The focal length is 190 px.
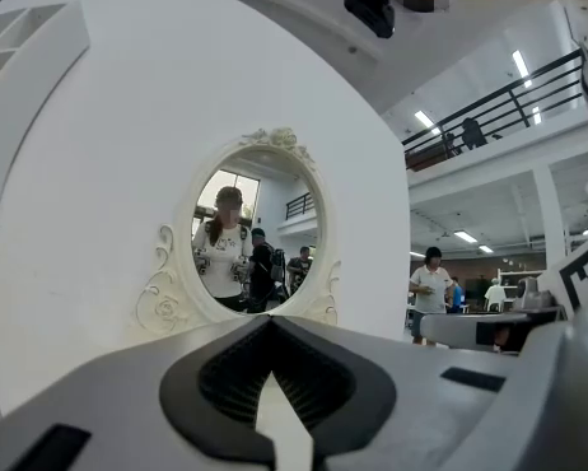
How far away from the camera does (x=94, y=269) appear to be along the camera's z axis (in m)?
0.381

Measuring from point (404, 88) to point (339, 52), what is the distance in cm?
187.5

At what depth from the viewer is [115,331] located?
0.378m

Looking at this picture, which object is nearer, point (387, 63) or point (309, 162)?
point (309, 162)

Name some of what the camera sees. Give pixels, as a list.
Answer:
- mirror [253, 234]

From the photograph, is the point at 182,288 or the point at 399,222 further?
the point at 399,222

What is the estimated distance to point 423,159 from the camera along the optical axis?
3.229m

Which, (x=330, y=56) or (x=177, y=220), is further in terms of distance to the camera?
(x=330, y=56)

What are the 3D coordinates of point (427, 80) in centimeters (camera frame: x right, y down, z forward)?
(338.8, -369.1, 344.6)

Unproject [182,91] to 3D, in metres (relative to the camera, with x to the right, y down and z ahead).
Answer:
(-0.397, -0.528, 0.521)

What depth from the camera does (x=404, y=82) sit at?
3.661m

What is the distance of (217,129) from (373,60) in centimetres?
510.3

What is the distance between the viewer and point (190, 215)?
49.7cm

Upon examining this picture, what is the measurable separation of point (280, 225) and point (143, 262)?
0.456 metres

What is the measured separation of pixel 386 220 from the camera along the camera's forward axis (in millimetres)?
958

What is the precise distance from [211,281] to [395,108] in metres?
5.998

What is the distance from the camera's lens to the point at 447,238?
4.500 m

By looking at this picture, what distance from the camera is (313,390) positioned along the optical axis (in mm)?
70
